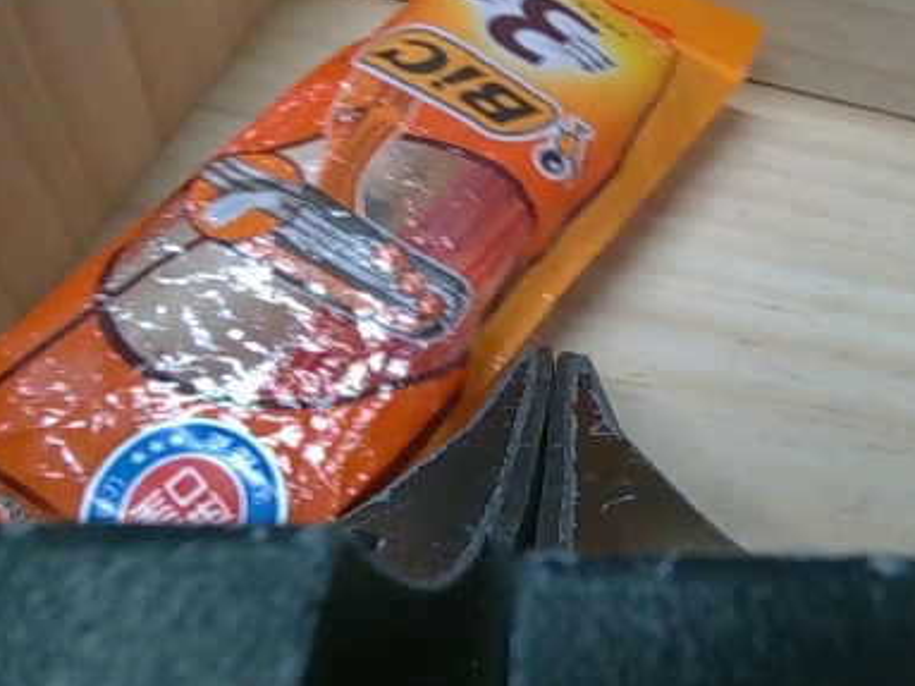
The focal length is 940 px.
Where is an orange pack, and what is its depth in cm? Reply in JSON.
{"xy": [283, 328], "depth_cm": 12.4}
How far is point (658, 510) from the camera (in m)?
0.09
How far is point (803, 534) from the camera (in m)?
0.14
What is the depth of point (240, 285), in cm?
12.7
